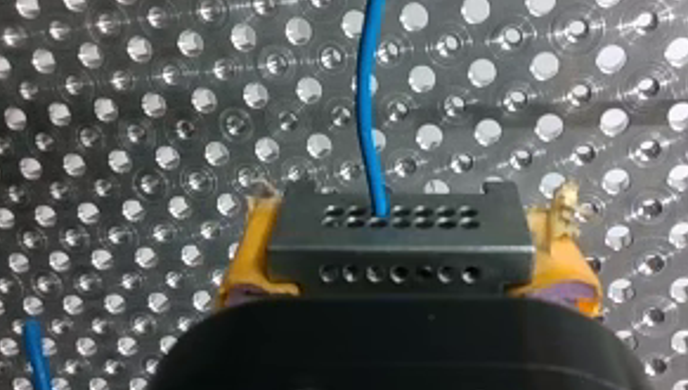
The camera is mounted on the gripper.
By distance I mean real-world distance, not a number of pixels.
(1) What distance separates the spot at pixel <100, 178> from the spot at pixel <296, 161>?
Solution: 3 in
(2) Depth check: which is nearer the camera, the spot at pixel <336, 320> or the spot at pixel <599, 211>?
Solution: the spot at pixel <336, 320>
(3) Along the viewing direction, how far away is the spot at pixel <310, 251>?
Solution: 5 in
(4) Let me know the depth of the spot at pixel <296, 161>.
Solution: 10 in
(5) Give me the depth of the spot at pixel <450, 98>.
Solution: 9 in
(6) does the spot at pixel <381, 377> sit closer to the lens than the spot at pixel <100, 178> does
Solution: yes
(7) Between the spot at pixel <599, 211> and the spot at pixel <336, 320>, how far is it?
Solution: 7 in
